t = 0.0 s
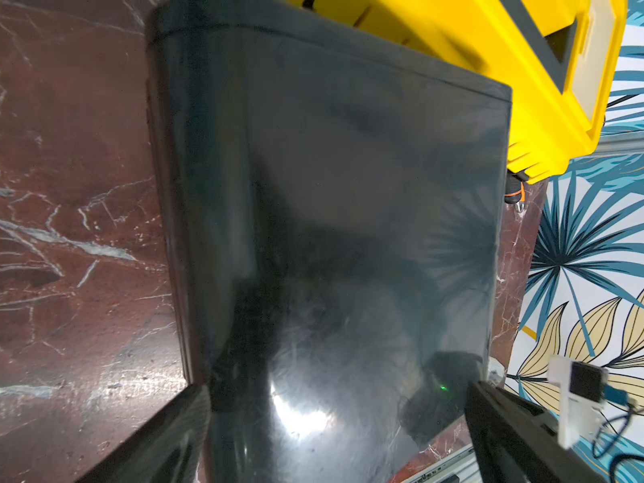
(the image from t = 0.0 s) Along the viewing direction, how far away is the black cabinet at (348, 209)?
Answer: About 10.6 cm from the camera.
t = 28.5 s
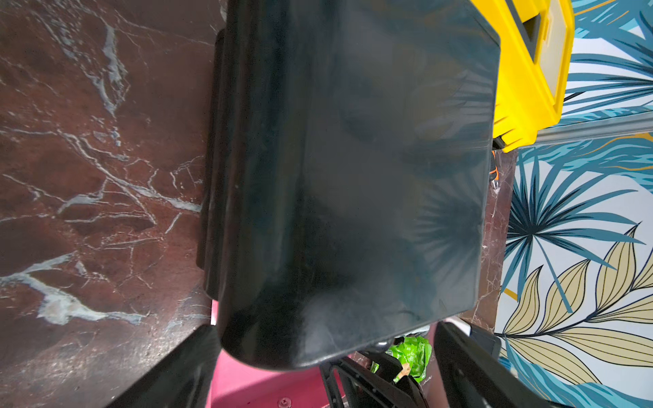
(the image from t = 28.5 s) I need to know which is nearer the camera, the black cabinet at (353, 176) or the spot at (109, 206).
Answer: The black cabinet at (353, 176) is closer to the camera.
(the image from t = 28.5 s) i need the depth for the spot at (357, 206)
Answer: I'd say 10.7 cm.
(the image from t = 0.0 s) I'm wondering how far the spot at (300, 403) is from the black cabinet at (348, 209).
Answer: 7.1 cm or so.
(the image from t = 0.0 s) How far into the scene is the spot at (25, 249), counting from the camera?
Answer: Roughly 19.4 cm from the viewpoint.
